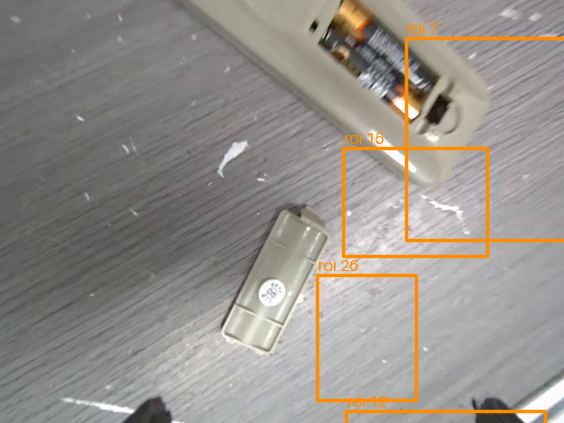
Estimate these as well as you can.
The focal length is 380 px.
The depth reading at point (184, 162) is 15.0 cm.
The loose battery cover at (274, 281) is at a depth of 16.0 cm.
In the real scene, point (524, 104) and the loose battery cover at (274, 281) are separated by 13.9 cm, point to point.
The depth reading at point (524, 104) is 17.0 cm.
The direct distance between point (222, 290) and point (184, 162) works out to 5.1 cm.
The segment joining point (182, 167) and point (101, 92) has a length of 3.6 cm.
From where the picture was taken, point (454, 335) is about 18.4 cm away.
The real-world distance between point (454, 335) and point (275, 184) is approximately 11.5 cm.
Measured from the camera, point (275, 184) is 15.7 cm away.
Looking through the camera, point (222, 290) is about 16.1 cm away.
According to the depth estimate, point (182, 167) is 15.0 cm from the camera.
